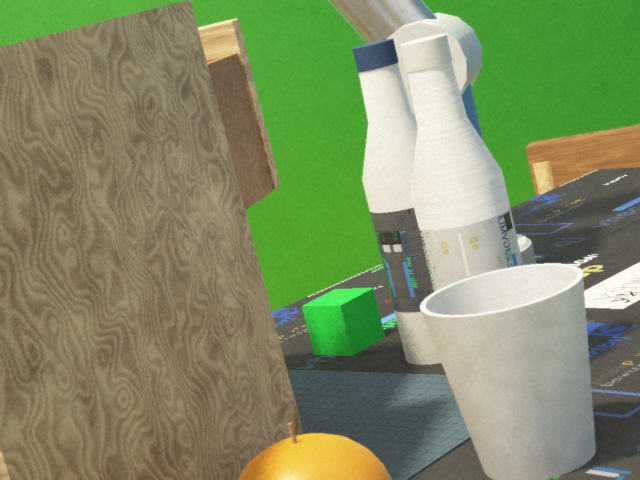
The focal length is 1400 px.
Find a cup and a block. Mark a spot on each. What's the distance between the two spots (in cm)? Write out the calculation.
Cup: pixel (519, 367), depth: about 73.3 cm
Block: pixel (343, 321), depth: about 107.8 cm
Difference across the image: about 8.6 cm
Depth difference = 107.8 - 73.3 = 34.5 cm
Distance = sqrt(difference across the image^2 + depth difference^2) = sqrt(8.6^2 + 34.5^2) = 35.6 cm
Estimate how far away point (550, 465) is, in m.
0.751
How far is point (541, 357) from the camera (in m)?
0.732
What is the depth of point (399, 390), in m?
0.964
